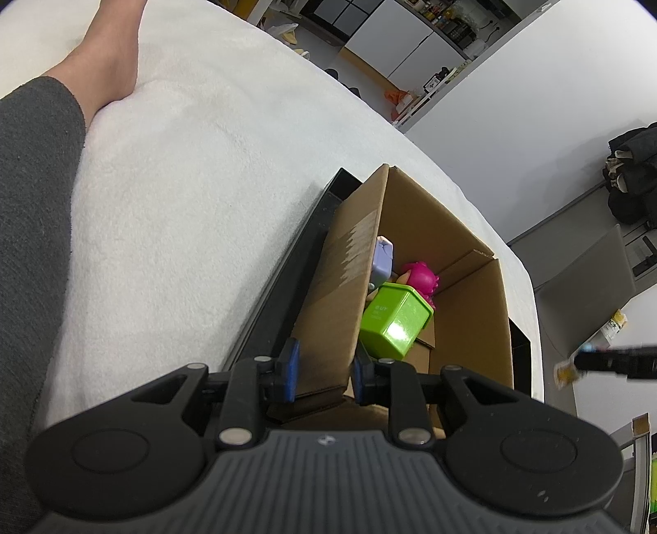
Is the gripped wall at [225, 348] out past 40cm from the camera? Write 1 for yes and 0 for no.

I can't find the gripped wall in this picture.

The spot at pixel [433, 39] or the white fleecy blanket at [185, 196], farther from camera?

the spot at pixel [433, 39]

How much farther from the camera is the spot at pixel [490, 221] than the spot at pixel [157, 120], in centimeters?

132.2cm

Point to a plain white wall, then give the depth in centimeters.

[513, 103], 109.2cm

